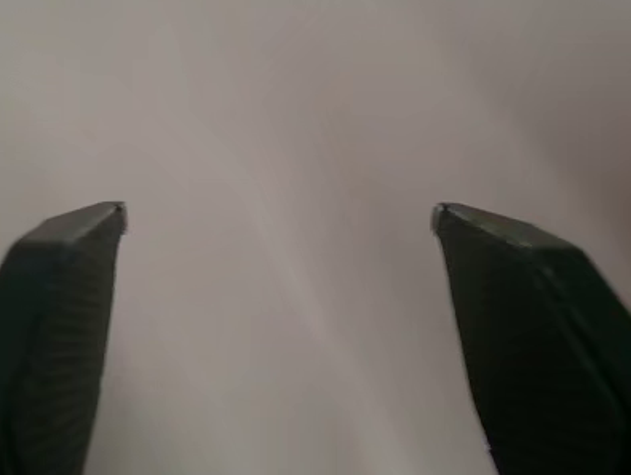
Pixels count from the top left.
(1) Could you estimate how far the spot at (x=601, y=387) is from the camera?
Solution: About 6.2 centimetres.
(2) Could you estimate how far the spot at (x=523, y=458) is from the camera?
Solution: About 7.6 centimetres.
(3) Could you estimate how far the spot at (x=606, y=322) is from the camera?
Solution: About 6.6 centimetres.
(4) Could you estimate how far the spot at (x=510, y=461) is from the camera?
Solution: About 8.0 centimetres.
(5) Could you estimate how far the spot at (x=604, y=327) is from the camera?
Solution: About 6.6 centimetres.
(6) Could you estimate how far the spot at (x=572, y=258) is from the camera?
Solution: About 7.4 centimetres.
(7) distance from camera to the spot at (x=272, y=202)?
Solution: About 16.1 centimetres.
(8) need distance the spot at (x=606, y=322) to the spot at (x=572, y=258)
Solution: About 1.0 centimetres.
